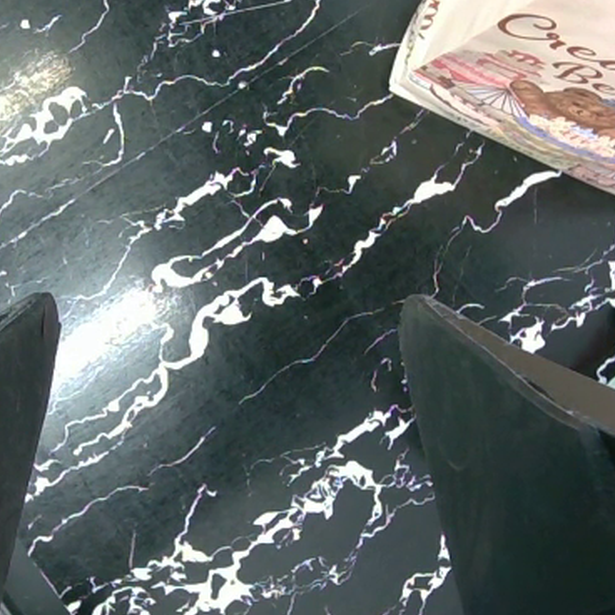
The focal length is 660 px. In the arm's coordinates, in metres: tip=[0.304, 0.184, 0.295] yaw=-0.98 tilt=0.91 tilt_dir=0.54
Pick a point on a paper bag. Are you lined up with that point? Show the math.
Paper bag: at (587, 29)
Going straight down, the gripper lands at: (206, 271)
Gap right in the image ≈ 0.140 m
Gap up in the image ≈ 0.095 m
Image right, in the arm's axes = (cos(yaw), sin(yaw)) = (cos(-0.98), sin(-0.98)) = (0.557, -0.830)
Image up, in the arm's axes = (-sin(yaw), cos(yaw)) = (0.830, 0.557)
Move = gap right · image right + gap up · image up = 0.140 · (0.557, -0.830) + 0.095 · (0.830, 0.557) = (0.157, -0.063) m
New position = tip + move = (0.304, 0.184) + (0.157, -0.063) = (0.461, 0.121) m
Length of the move = √(0.157² + (-0.063)²) = 0.169 m
Lined up (within 0.02 m)? 0.169 ≥ 0.02, so no
